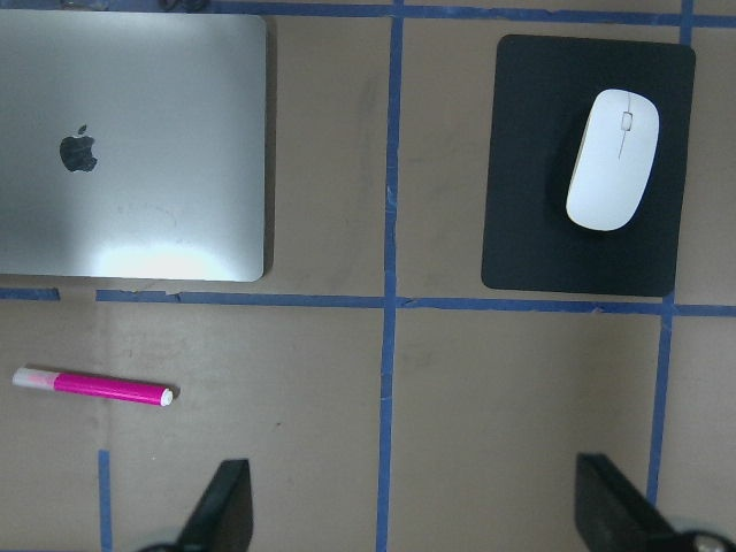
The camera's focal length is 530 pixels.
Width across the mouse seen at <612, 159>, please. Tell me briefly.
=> To grasp the mouse seen at <612, 159>, the gripper must open about 5.9 cm.
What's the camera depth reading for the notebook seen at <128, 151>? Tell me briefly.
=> Relative to the camera, the notebook seen at <128, 151> sits at a depth of 43.8 cm.
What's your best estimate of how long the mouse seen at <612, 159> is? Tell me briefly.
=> The maximum extent of the mouse seen at <612, 159> is roughly 11.3 cm.
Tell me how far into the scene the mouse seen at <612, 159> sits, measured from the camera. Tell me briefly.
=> The distance between the lens and the mouse seen at <612, 159> is 42.5 cm.
